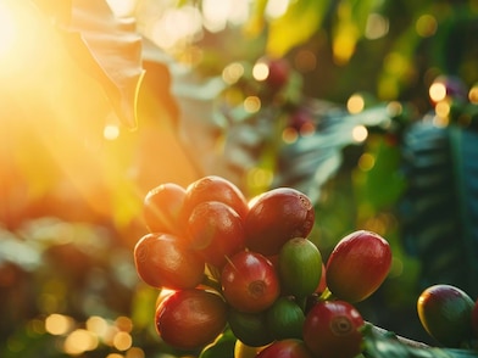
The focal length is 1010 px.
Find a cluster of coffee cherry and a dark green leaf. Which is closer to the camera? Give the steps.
Cluster of coffee cherry: at (256, 283), depth ≈ 18.7 cm
Dark green leaf: at (324, 149), depth ≈ 33.8 cm
Depths: 18.7 < 33.8
Closer: cluster of coffee cherry
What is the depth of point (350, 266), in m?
0.190
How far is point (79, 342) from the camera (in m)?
0.459
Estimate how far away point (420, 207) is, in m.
0.313
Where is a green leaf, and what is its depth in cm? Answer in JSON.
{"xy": [470, 207], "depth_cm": 30.7}
